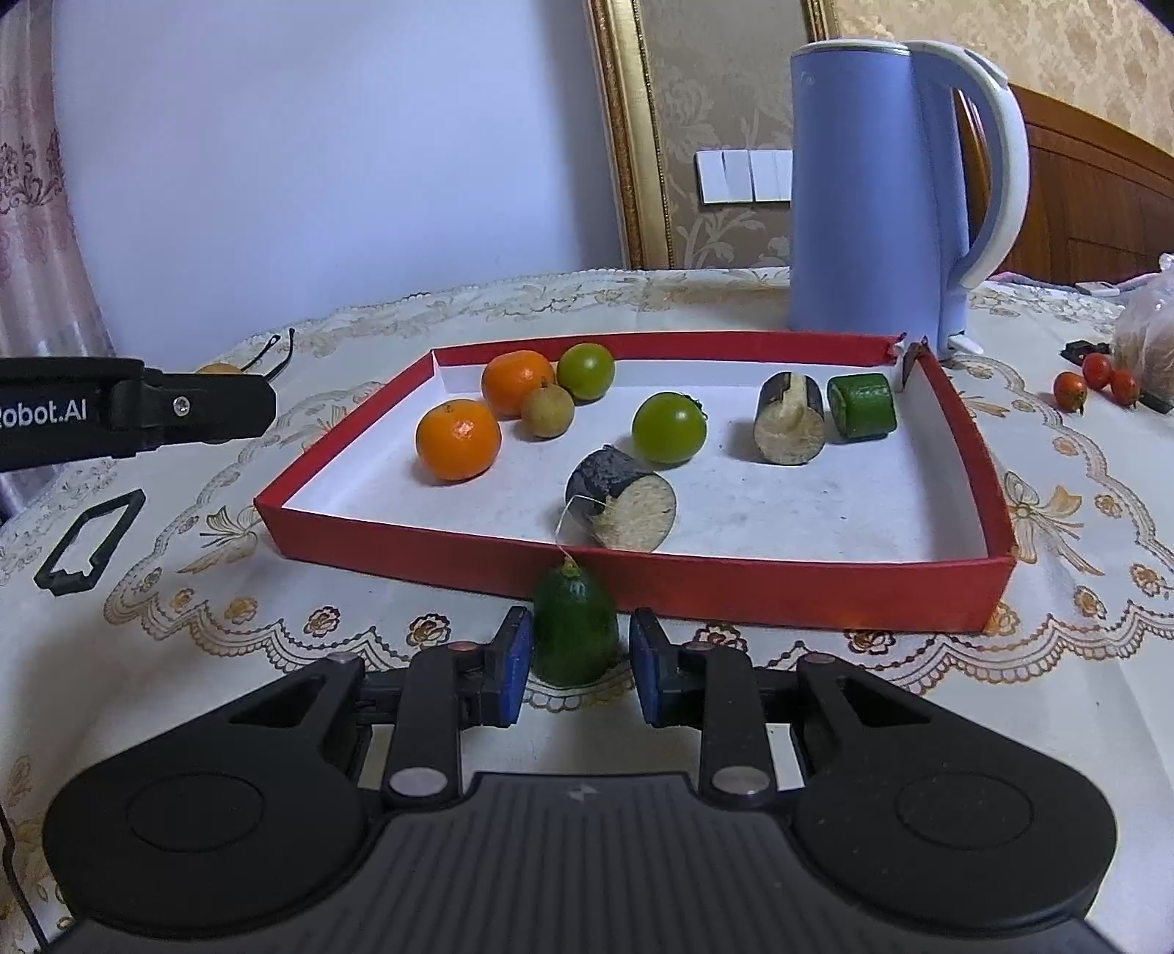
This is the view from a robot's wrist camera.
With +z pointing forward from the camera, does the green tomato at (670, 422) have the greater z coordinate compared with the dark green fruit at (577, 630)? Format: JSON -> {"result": "yes"}
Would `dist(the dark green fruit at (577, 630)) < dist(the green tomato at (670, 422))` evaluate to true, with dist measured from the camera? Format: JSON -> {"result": "yes"}
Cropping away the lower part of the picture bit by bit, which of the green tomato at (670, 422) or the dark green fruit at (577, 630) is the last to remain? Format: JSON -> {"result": "the green tomato"}
